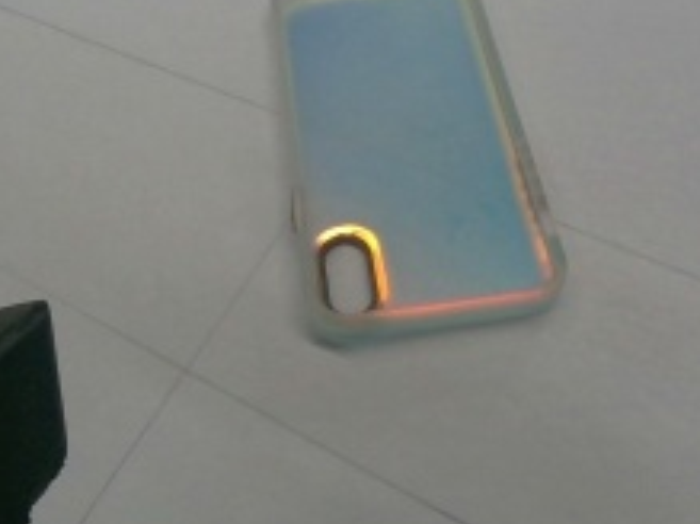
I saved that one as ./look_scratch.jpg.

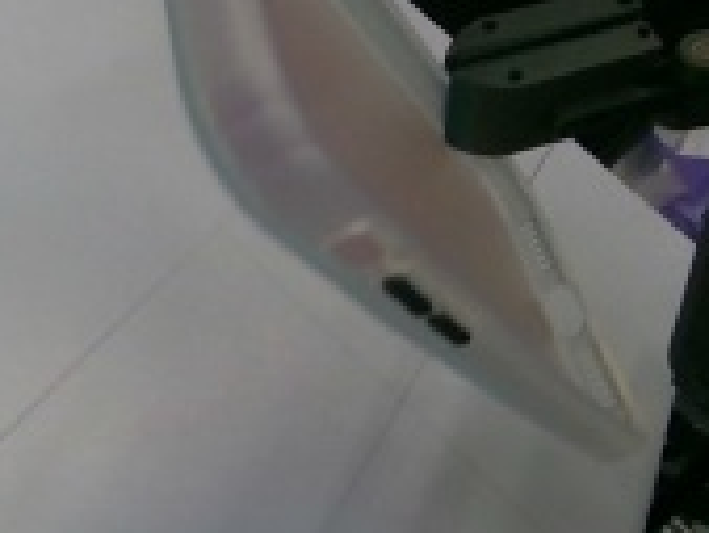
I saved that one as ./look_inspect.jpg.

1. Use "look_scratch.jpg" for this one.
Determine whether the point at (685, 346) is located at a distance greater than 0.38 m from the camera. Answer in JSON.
{"answer": false}
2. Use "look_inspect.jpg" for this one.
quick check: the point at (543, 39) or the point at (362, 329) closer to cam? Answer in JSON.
{"answer": "point at (543, 39)"}
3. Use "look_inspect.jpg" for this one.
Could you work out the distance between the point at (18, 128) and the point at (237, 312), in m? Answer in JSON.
{"answer_m": 0.100}
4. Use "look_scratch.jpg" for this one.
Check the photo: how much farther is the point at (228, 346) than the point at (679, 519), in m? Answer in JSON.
{"answer_m": 0.033}
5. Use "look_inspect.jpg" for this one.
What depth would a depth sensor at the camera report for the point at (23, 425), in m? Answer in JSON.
{"answer_m": 0.244}
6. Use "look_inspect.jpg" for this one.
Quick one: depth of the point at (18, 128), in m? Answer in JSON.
{"answer_m": 0.303}
